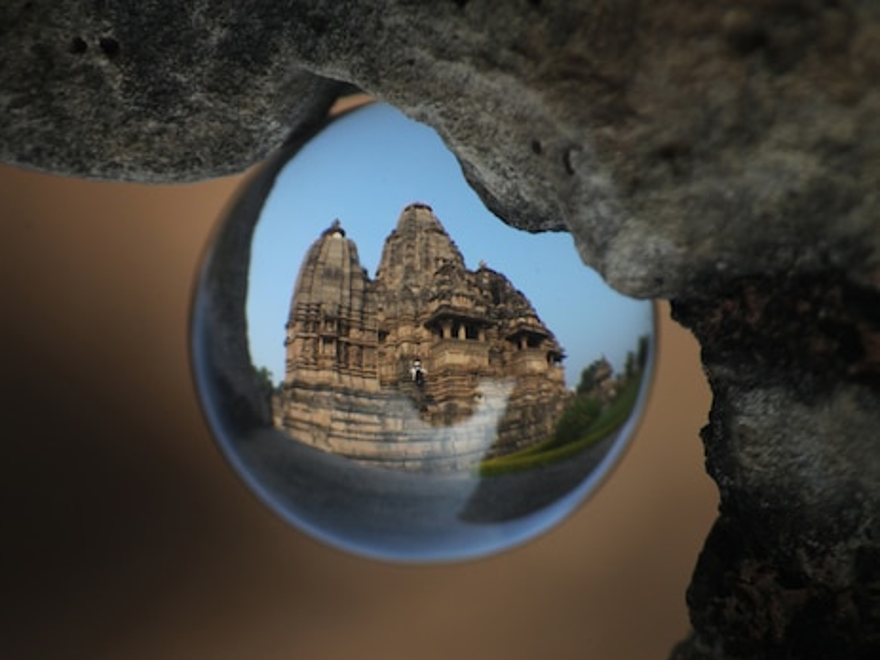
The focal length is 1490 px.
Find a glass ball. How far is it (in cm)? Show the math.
Location: (407, 352)
Edges: (225, 215), (593, 489)
Span in pixels = √((593 - 225)² + (489 - 215)²) = 459 px
Actual span ≈ 7.9 cm
Depth = focal length · actual span / span in pixels = 1490 · 7.9 / 459 = 25.6 cm
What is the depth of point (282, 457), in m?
0.272
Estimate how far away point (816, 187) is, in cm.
18.4
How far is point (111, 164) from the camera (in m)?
0.225
